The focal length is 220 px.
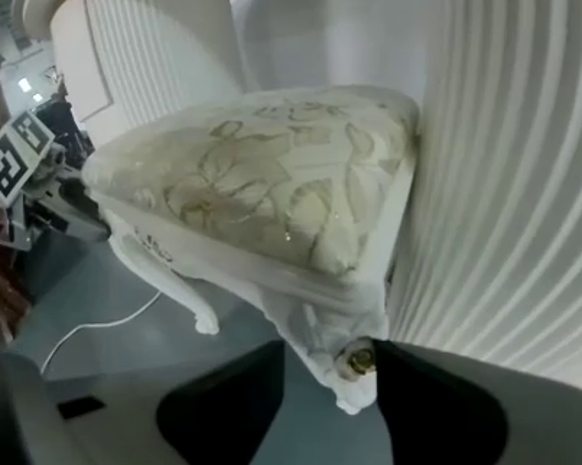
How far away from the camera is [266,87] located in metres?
0.493

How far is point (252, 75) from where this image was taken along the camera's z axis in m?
0.459

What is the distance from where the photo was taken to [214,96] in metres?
0.441

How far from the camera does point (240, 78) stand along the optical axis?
449mm

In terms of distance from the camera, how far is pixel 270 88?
499 mm

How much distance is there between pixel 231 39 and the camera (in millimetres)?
385
